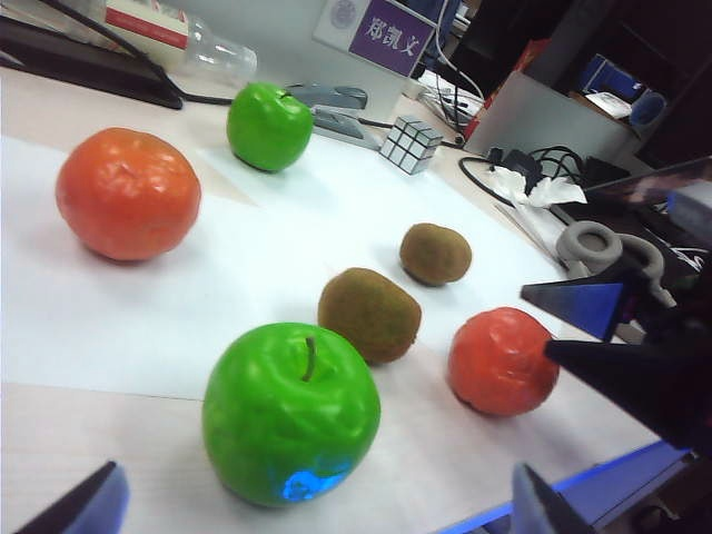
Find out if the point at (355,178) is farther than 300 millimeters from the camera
yes
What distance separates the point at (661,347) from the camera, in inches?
10.8 inches
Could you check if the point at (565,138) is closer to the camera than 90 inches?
yes
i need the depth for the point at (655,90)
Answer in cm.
129.7 centimeters
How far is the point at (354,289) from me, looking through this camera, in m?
0.322 meters
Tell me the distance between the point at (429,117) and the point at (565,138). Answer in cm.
29.7 centimeters
